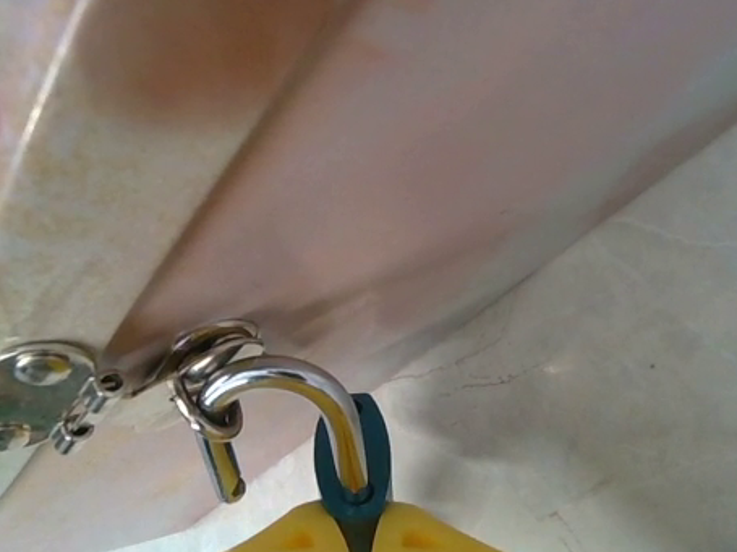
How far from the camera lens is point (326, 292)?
8.0cm

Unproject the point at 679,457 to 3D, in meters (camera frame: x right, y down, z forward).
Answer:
(0.046, 0.027, 0.093)

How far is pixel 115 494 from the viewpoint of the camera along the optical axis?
115 millimetres

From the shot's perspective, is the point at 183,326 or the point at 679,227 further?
the point at 679,227

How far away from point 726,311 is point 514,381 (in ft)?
0.12

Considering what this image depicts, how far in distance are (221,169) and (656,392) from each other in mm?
76

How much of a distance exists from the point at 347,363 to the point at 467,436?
0.094ft

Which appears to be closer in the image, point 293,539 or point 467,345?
point 293,539

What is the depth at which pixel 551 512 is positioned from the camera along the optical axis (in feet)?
0.35

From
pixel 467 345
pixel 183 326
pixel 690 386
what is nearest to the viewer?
pixel 183 326

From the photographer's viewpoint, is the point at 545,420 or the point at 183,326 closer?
the point at 183,326

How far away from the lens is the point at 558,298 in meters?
0.11

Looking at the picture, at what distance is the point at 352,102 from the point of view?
0.05m

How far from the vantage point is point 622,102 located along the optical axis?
7.1 centimetres

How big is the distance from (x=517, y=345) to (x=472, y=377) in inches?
0.45

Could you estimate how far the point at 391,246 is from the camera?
78mm

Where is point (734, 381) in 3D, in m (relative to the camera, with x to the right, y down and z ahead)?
(0.051, 0.015, 0.089)

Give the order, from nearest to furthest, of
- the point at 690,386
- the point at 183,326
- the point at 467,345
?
the point at 183,326, the point at 690,386, the point at 467,345

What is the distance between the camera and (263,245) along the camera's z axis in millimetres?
64

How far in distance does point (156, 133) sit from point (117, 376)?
3.5 cm

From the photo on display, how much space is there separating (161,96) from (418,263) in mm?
47

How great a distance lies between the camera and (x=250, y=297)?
0.07 m

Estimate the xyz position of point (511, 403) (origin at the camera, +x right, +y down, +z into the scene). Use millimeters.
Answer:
(25, 23, 113)
